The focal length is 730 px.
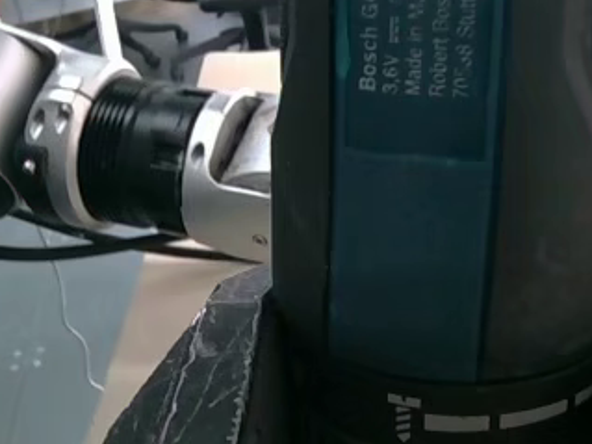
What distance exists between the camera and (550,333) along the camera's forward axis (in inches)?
2.64

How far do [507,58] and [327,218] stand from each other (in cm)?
2.2

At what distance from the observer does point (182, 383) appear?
66 millimetres

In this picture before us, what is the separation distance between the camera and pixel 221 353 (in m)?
0.069

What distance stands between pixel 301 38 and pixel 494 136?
0.019 meters

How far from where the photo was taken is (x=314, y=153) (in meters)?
0.067

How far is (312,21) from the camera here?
6.4 centimetres

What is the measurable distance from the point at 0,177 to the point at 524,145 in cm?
25.0

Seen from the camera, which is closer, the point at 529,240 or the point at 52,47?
the point at 529,240

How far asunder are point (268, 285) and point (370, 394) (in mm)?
16

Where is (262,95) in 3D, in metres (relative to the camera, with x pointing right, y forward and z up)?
(-0.012, 0.278, 0.048)

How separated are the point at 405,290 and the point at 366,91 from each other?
0.060 ft

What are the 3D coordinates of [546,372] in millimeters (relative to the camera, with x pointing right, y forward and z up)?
(24, 69, -15)

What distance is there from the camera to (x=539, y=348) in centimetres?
6.7

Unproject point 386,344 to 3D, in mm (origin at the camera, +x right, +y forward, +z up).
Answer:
(9, 69, -12)

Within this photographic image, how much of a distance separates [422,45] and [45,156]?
0.235 meters

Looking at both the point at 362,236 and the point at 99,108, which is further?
the point at 99,108

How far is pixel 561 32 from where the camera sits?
0.191 ft

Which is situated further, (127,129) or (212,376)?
(127,129)

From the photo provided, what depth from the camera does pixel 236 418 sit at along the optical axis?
0.204 ft

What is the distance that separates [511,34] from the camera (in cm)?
5.8
